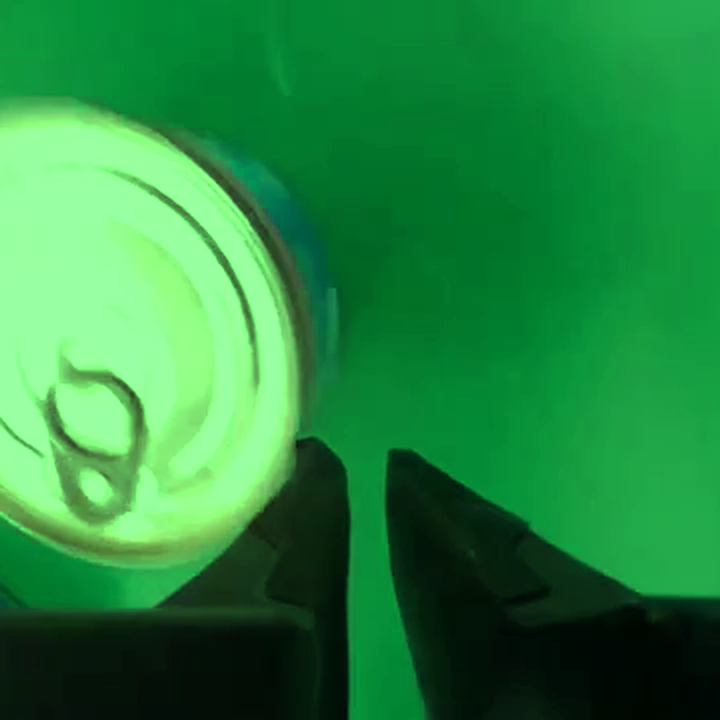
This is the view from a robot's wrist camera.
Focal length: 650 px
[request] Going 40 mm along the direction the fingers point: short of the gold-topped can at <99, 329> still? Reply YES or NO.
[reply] NO
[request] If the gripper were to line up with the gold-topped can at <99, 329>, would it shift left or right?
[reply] left
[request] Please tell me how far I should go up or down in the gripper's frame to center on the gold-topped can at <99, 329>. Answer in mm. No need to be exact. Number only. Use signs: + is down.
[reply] -21
